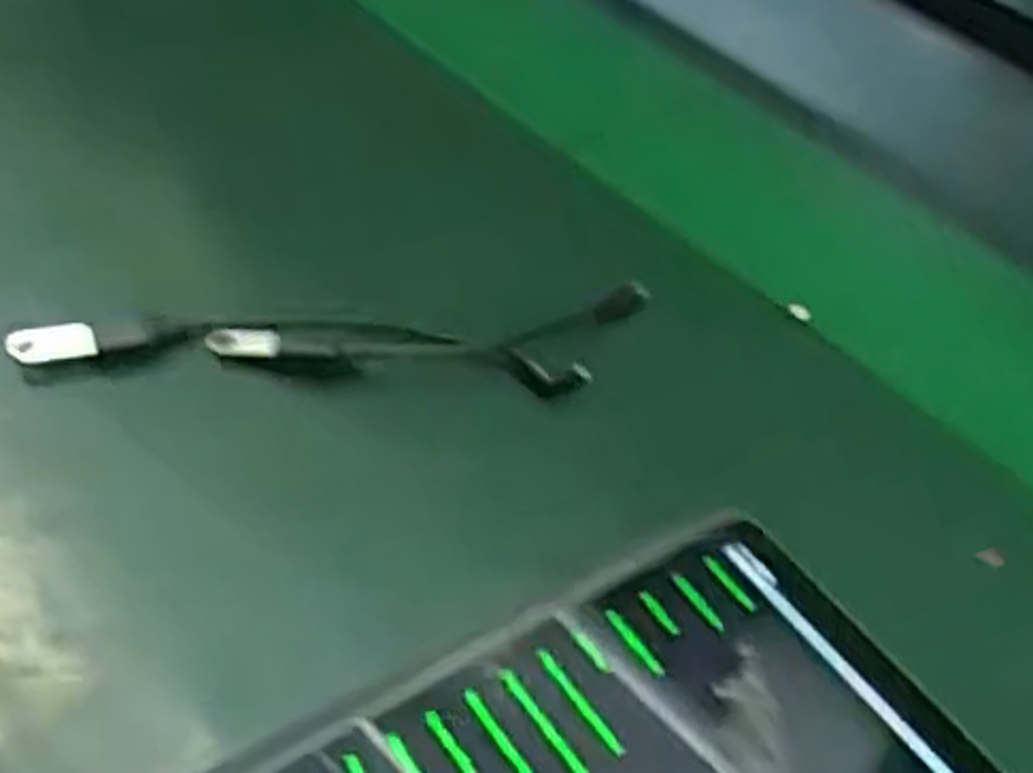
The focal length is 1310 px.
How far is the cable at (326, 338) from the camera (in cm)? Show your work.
Opposite edges: (4, 351), (641, 310)
Real size: about 25.6 cm
Size in pixels = sqrt((641 - 4)^2 + (351 - 310)^2) = 638 px
Depth = focal length * real size / size in pixels = 1310 * 25.6 / 638 = 52.6 cm
